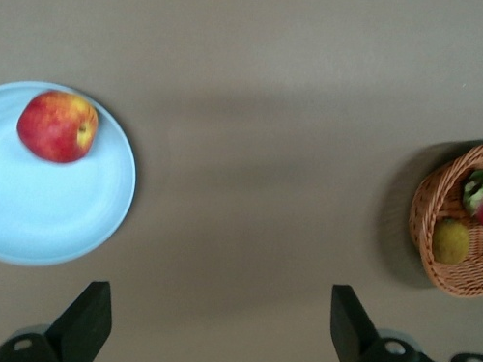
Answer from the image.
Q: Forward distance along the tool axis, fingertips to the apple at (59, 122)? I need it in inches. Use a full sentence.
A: Projected onto the approach axis, the distance from the fingertips to the apple at (59, 122) comes to 7.9 inches.
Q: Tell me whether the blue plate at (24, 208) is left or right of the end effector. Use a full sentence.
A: To grasp the blue plate at (24, 208), the jaws have to slide left.
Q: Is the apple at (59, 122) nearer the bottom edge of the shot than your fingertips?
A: No.
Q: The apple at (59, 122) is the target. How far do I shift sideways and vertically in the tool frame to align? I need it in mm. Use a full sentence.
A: The sideways and vertical offset from the gripper's axis to the apple at (59, 122) is 168 millimeters to the left and 85 millimeters up.
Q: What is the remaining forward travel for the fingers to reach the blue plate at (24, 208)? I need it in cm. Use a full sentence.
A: The remaining forward travel before the fingers are even with the blue plate at (24, 208) is 25.5 centimeters.
